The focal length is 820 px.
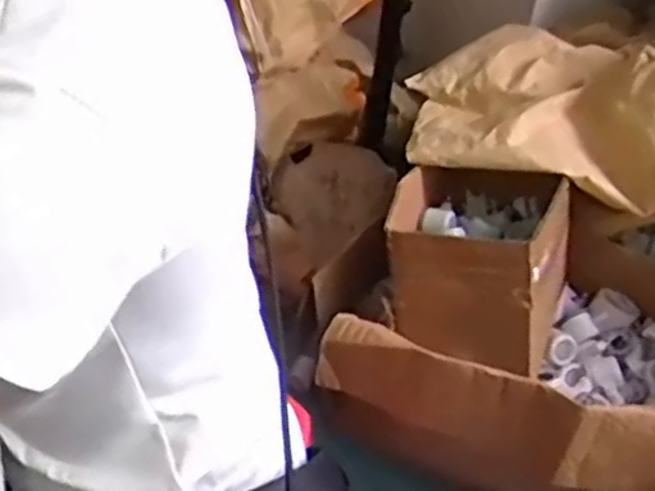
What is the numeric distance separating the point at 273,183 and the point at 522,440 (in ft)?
2.798

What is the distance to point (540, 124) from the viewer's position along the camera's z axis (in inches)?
51.66

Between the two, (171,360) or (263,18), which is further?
(263,18)

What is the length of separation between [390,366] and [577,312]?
433 mm

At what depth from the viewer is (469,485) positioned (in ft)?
4.185

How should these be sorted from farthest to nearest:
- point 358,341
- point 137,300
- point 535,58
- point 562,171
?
point 535,58, point 562,171, point 358,341, point 137,300

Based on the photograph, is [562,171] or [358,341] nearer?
[358,341]

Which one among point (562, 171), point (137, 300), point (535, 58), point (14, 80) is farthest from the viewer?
point (535, 58)

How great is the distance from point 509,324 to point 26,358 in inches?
36.99

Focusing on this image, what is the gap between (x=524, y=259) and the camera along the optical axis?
1.141 meters

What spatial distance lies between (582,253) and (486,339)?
285 mm

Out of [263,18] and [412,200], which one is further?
[263,18]

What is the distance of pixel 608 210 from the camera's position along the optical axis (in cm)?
141.4

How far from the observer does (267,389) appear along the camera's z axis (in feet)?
1.902

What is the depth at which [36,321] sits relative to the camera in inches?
14.82

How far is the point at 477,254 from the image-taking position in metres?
1.185

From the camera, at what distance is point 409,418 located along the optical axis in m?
1.227

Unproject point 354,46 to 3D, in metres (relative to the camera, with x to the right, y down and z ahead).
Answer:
(0.063, -0.462, 1.897)

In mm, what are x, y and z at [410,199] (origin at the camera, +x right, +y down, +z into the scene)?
(140, -77, 1370)

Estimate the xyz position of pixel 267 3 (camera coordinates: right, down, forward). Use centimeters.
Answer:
(-11.7, -47.0, 158.3)

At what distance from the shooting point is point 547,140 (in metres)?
1.329

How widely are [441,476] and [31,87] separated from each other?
43.01 inches

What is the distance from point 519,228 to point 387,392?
383mm
